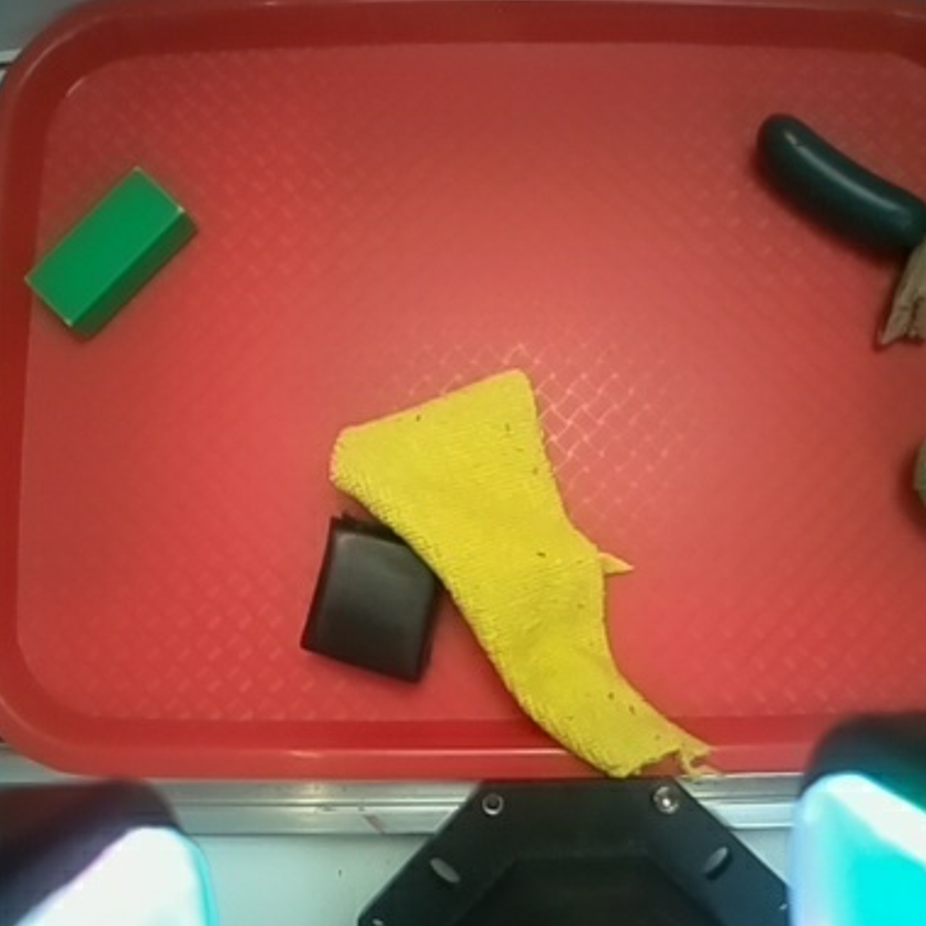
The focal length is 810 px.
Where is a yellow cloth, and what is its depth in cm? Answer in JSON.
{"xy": [503, 564], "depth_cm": 28.1}
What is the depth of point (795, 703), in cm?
29.7
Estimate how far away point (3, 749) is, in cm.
29.2
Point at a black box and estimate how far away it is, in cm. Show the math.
Location: (374, 598)
Edges: (360, 667), (394, 538)
Span in pixels = sqrt((394 - 360)^2 + (667 - 538)^2) = 133 px
Real span ≈ 4.6 cm
Depth = focal length * real span / span in pixels = 810 * 4.6 / 133 = 28.0 cm
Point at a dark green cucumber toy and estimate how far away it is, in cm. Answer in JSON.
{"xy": [841, 183], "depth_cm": 30.3}
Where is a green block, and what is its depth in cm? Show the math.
Location: (110, 249)
Edges: (51, 312), (168, 195)
Span in pixels = sqrt((168 - 51)^2 + (312 - 195)^2) = 165 px
Real span ≈ 6.2 cm
Depth = focal length * real span / span in pixels = 810 * 6.2 / 165 = 30.4 cm
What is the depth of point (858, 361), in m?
0.309
